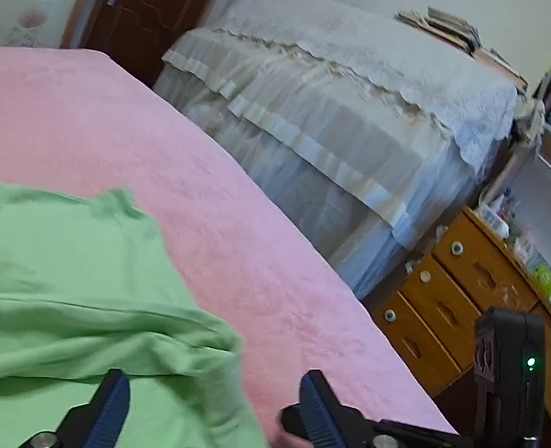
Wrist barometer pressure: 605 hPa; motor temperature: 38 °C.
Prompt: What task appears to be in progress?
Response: Folding or handling clothing

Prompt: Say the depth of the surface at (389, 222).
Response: 89.5 centimetres

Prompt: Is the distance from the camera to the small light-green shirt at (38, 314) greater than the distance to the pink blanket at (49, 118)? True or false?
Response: False

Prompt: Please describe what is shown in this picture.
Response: A light-green garment lies on a pink surface in front of a black gripper, with white lace-trimmed fabric and wooden drawers in the background.

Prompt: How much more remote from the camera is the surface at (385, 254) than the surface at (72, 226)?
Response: 72.8 centimetres

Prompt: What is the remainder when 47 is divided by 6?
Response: The remainder is 5.

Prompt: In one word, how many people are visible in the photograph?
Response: Zero

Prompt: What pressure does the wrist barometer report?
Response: The wrist barometer reports a pressure of 605 hPa.

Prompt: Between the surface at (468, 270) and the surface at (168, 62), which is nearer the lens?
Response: The surface at (468, 270)

